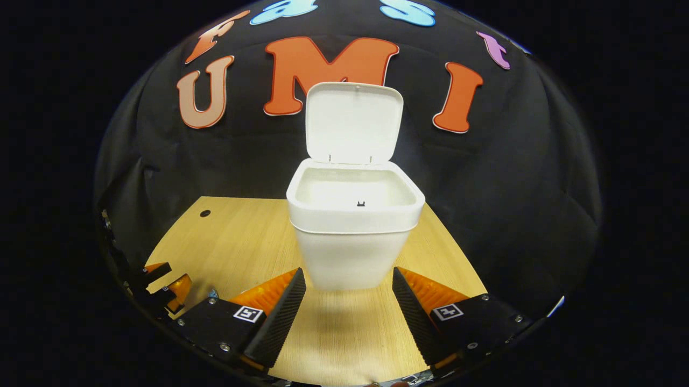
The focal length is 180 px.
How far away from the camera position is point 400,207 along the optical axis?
20.7 cm

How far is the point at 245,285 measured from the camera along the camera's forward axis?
317mm

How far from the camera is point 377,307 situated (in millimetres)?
300

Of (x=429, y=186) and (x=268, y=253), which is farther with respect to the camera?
(x=429, y=186)

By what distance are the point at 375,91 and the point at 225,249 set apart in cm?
59.7

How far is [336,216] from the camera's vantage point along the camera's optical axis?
8.02 inches

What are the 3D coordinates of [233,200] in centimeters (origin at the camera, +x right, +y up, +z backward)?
(-48.2, -1.1, -63.8)

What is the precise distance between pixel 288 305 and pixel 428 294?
0.311 ft

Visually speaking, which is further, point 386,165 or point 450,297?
point 386,165

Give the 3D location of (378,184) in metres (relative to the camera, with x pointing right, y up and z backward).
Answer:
(0.076, 0.036, -0.390)

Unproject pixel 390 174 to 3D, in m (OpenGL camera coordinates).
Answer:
(0.096, 0.056, -0.350)

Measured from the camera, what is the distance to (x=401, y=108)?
0.286 meters

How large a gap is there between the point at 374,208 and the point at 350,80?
38.8 centimetres

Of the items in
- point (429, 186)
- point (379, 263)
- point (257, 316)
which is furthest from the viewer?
point (429, 186)

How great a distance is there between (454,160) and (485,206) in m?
0.272

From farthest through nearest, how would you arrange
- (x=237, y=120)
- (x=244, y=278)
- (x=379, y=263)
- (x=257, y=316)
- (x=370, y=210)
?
(x=237, y=120) > (x=244, y=278) > (x=379, y=263) > (x=370, y=210) > (x=257, y=316)

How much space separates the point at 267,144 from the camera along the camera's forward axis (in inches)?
18.91

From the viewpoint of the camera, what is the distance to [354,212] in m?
0.201

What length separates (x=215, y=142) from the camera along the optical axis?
449mm

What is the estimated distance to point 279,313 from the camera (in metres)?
0.076

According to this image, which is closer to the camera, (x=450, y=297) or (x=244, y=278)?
(x=450, y=297)

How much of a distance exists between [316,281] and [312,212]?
20.4 cm

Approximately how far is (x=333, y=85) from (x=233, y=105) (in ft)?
1.139
